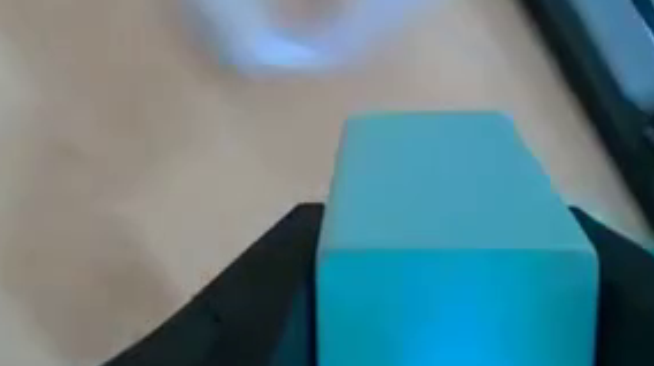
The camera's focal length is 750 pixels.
Operator: What's the distance to the teal block located at 454,300 from the camera position? I need it in inches. A rough figure will do. Digits only.
Robot: 3
Operator: How far from the camera would you say point 332,130 is? I need it in inches. A rough figure will do. Digits only.
Robot: 13
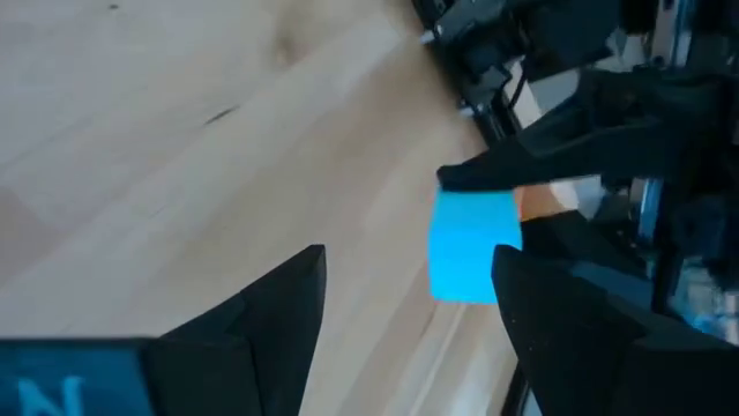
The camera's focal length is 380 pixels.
Operator: What's the distance to the block located at 473,245 from the camera position? I need it in inches. A rough figure will do. Digits only.
Robot: 5
Operator: How far from the camera would you say point 28,288 is? I need it in inches. A rough figure will do. Digits only.
Robot: 8
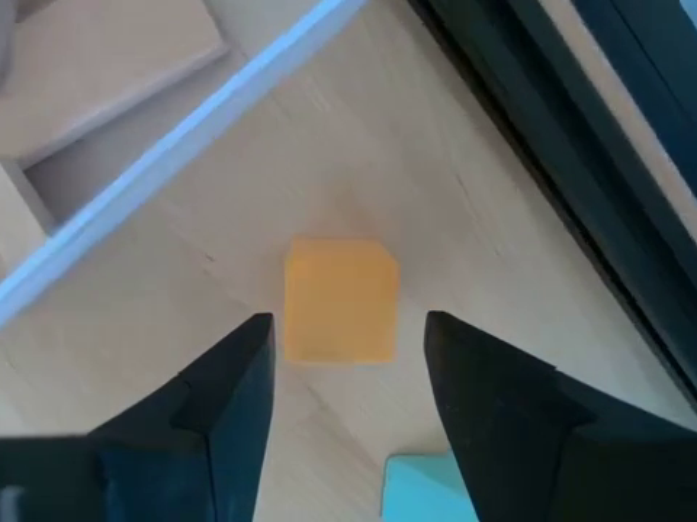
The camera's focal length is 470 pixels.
Operator: What's the distance to point 71,395 from the camera position? I need it in inches. A rough figure will do. Digits only.
Robot: 6
Operator: How far from the camera would you say point 67,164 is? I need it in inches. A rough figure will do. Digits only.
Robot: 5
